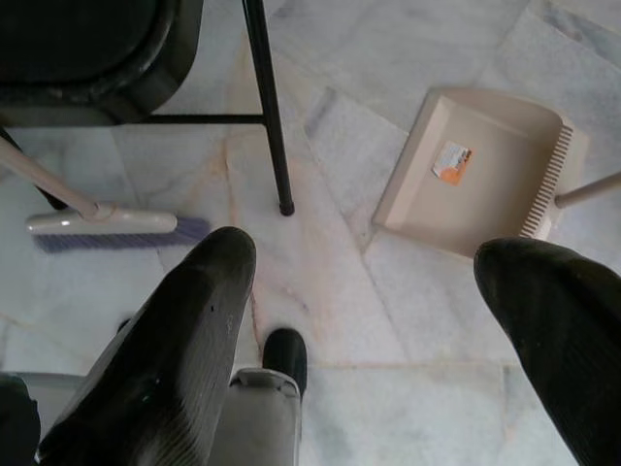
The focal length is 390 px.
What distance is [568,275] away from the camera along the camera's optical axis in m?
0.070

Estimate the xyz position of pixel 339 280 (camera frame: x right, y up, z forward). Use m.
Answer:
(0.046, -0.079, 0.656)

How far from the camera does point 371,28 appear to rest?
692mm

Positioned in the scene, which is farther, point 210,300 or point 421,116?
point 421,116

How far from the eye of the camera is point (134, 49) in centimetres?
26.4

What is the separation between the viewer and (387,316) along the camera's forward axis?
0.644m

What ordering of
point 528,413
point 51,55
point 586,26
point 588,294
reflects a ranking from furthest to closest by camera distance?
point 586,26 → point 528,413 → point 51,55 → point 588,294

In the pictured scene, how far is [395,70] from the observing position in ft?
2.241

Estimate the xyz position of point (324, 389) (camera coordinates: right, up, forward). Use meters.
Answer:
(0.021, -0.256, 0.640)

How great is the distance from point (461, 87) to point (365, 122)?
0.566 feet

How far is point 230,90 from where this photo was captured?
0.705 meters

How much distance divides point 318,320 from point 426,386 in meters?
0.202

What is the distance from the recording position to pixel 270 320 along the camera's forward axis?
658 millimetres

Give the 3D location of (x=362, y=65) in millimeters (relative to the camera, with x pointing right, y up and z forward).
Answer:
(89, 297, 689)

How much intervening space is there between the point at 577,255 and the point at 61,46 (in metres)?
0.328

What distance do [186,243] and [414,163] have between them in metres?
0.412

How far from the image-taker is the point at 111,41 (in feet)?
0.874

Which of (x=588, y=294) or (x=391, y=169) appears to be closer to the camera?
(x=588, y=294)

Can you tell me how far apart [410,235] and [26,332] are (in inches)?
27.23

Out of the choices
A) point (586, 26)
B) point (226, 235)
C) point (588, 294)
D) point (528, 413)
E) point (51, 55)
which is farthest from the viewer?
point (586, 26)

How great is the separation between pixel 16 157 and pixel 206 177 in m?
0.365

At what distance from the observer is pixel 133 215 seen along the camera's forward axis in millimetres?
556
